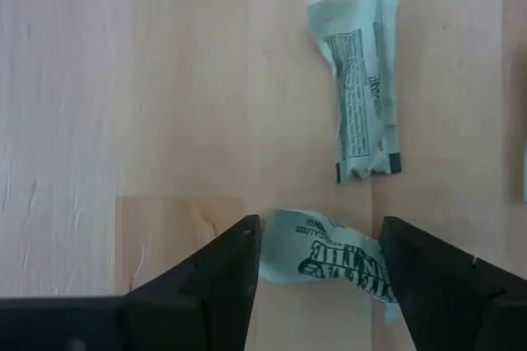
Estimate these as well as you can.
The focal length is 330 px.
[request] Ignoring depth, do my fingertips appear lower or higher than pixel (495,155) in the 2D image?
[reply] Lower.
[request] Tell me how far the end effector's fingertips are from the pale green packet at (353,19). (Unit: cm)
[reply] 7.0 centimeters.
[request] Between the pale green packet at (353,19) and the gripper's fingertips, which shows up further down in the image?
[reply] The gripper's fingertips.
